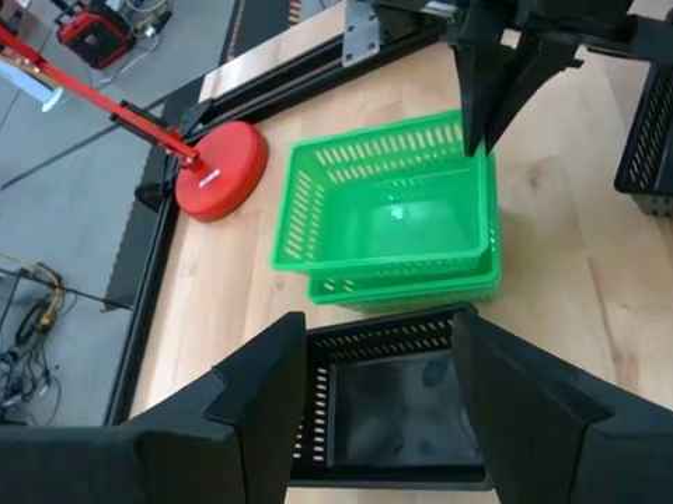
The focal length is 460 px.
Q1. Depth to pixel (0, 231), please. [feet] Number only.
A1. 12.0

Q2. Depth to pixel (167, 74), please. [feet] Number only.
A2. 10.8

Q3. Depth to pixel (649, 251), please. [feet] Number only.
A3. 1.0

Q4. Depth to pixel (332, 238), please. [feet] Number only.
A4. 1.4

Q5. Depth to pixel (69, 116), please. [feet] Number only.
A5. 13.2

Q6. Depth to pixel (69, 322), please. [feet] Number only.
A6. 8.1

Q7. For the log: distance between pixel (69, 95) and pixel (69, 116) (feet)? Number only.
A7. 1.5

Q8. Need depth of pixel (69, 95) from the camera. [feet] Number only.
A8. 14.1

